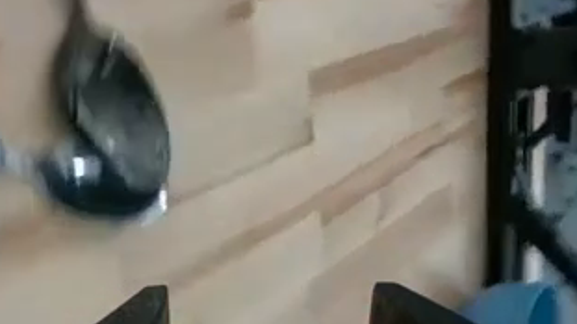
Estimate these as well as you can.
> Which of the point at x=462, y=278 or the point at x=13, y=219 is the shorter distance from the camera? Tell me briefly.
The point at x=13, y=219, I think.
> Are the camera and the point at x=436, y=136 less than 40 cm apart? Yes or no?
No
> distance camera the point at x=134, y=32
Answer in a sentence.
I'd estimate 25.9 cm.
